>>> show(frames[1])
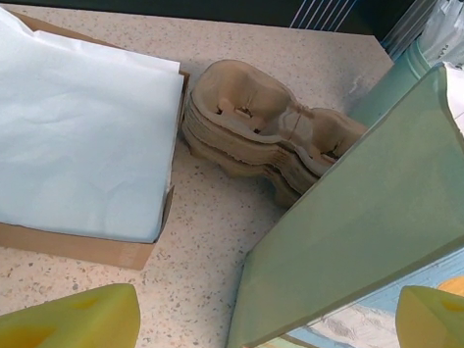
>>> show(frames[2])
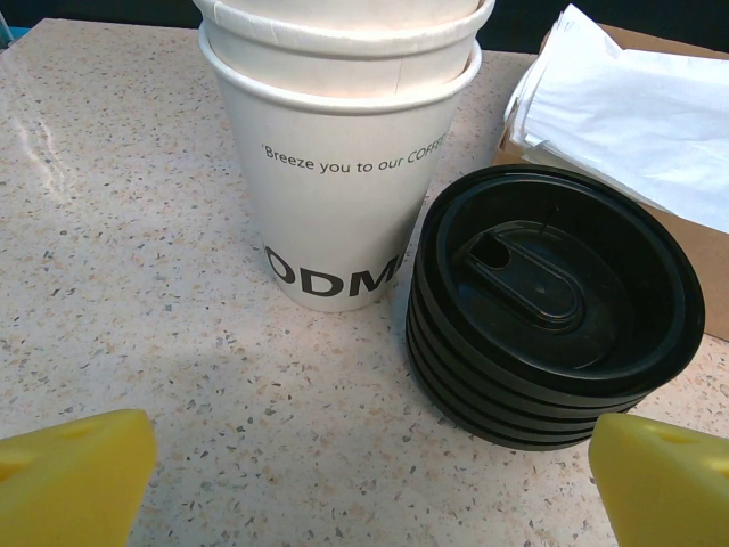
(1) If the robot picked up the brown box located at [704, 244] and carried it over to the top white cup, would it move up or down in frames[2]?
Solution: Up.
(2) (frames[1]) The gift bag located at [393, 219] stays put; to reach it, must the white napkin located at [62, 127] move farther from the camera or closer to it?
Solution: Closer.
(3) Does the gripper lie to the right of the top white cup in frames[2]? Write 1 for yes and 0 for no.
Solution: 1
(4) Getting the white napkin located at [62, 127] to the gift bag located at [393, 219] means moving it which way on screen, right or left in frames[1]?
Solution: Right.
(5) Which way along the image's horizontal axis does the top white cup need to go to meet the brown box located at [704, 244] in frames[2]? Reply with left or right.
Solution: Right.
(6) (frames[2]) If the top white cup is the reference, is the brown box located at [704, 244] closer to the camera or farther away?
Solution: Farther.
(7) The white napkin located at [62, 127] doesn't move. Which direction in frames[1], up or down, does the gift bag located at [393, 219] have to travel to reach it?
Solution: Up.
